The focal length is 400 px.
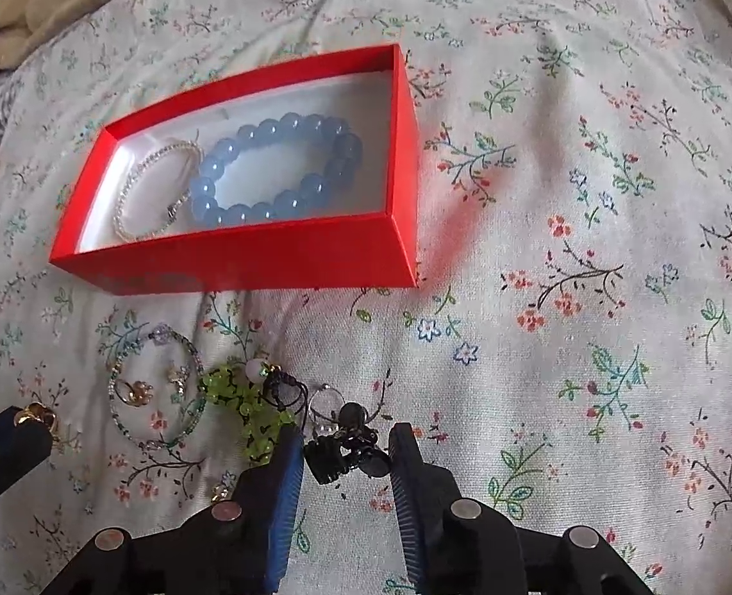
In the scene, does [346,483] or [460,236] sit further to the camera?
[460,236]

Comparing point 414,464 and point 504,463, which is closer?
point 414,464

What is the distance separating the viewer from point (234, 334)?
0.609 ft

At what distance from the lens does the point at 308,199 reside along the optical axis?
0.480ft

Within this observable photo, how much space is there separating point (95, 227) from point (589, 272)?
25.4 cm

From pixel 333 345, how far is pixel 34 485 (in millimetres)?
225

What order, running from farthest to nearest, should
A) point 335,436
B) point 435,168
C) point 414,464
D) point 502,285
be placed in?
point 435,168
point 502,285
point 335,436
point 414,464

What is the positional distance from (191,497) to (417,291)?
141mm

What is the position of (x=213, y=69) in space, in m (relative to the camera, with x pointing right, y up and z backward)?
(-0.121, 0.190, -0.267)

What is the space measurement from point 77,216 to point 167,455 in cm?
14.1

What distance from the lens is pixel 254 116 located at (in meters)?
0.177

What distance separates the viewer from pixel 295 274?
0.537 ft

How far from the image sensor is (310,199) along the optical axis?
146 millimetres

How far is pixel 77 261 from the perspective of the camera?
16.0cm

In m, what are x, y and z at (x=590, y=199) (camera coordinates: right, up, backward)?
(0.108, 0.049, -0.165)

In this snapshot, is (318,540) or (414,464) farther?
(318,540)

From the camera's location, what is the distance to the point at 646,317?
143 millimetres

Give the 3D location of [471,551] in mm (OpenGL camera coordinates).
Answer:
(21, -48, -63)

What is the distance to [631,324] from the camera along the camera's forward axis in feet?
0.472

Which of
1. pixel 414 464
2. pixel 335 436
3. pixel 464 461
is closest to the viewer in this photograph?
pixel 414 464

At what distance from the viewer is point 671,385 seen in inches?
5.18

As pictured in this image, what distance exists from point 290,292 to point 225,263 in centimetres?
3.5

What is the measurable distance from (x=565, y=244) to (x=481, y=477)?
0.351 ft
